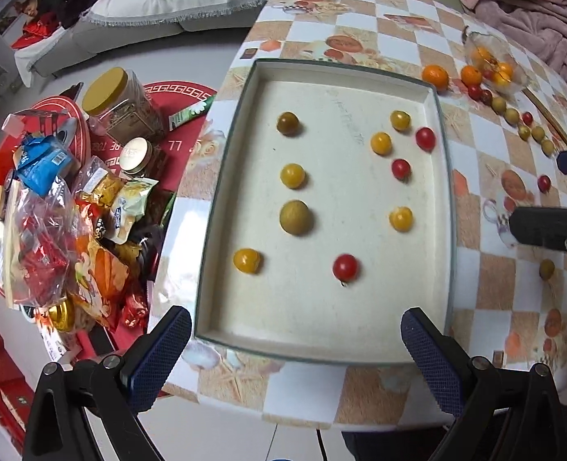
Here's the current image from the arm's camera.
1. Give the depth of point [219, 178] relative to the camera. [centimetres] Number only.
21.0
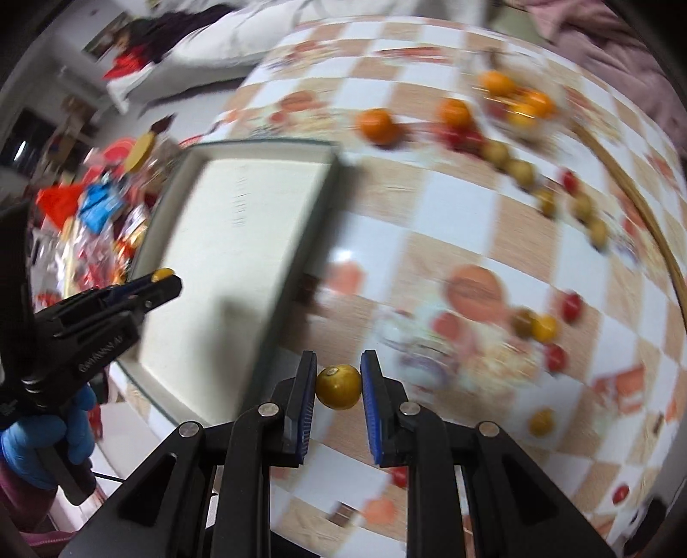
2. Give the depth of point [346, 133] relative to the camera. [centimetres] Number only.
23.8
